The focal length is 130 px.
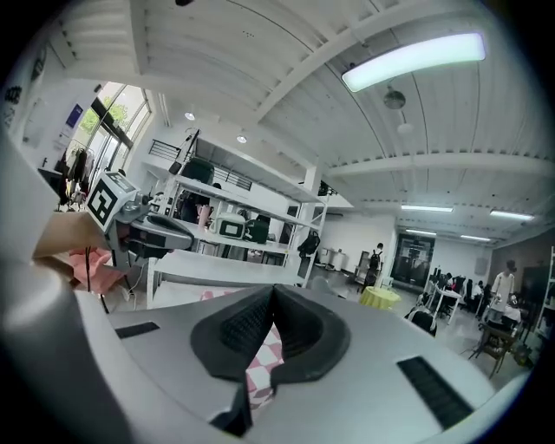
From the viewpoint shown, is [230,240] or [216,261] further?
[216,261]

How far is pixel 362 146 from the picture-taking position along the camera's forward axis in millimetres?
1799

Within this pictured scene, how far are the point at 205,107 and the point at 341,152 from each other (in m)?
2.393

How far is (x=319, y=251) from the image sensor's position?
589.4 cm

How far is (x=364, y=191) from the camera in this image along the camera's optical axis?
3.281 meters

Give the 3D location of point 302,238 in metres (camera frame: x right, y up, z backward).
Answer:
(0.496, -0.373, -2.434)

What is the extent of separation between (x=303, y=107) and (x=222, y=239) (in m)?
1.997

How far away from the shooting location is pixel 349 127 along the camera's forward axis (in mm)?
1539

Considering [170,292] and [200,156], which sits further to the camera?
[200,156]

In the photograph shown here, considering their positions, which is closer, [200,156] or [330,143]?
[200,156]

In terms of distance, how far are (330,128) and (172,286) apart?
3.187m

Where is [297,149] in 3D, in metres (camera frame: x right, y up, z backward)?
(0.405, 1.287, -2.241)

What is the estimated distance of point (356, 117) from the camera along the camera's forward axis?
4.359 ft

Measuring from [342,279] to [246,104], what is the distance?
5508mm

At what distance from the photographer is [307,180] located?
8.595ft

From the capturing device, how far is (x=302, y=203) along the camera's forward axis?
8.301 feet

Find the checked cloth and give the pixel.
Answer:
(265, 365)

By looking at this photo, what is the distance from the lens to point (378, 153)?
180.3cm
